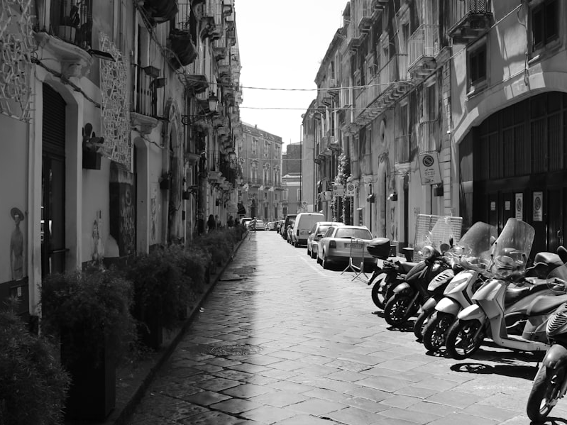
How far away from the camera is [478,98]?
1640 cm

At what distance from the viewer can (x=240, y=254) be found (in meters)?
27.8

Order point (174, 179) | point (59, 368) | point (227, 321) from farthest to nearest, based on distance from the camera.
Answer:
point (174, 179), point (227, 321), point (59, 368)

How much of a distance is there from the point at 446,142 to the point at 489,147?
8.13 feet

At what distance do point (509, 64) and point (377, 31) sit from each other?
51.7ft

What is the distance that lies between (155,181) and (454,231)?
26.7 feet

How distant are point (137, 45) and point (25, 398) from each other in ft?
37.0

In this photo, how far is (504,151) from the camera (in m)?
15.5

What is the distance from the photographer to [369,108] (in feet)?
94.2

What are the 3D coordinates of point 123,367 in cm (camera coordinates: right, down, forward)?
(-129, 125, 515)

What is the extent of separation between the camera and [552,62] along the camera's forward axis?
12550mm

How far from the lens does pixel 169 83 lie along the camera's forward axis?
1746 cm

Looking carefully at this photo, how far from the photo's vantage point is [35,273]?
6845mm

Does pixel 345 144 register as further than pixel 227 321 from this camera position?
Yes

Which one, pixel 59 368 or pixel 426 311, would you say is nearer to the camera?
pixel 59 368

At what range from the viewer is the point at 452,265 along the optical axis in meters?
7.94

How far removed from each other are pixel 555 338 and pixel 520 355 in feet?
8.55

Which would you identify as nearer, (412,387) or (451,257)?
(412,387)

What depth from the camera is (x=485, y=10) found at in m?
15.6

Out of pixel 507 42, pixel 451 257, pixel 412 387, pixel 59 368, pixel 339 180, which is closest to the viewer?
pixel 59 368

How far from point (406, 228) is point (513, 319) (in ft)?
56.7

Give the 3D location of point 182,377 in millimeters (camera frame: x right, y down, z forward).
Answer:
(-987, 1608, 6250)

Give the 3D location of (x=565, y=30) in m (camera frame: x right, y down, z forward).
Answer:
(5.19, -3.35, 12.11)
